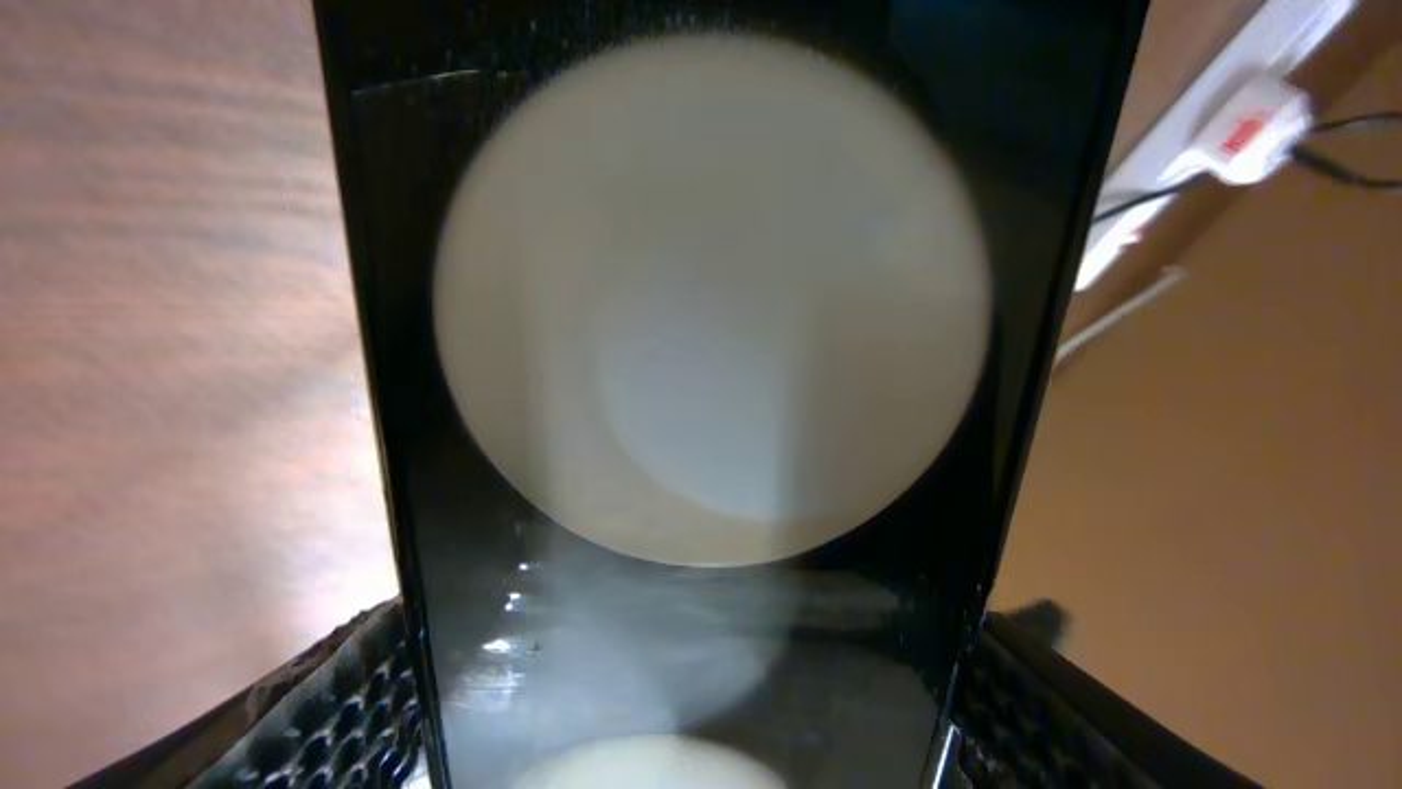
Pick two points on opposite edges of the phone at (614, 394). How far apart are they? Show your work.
True size ≈ 7.1 cm
Opposite edges: (373, 394), (1039, 394)
Size in pixels = 1039 − 373 = 666 px
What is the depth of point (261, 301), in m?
0.159
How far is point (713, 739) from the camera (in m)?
0.098
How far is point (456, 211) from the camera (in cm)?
6.7
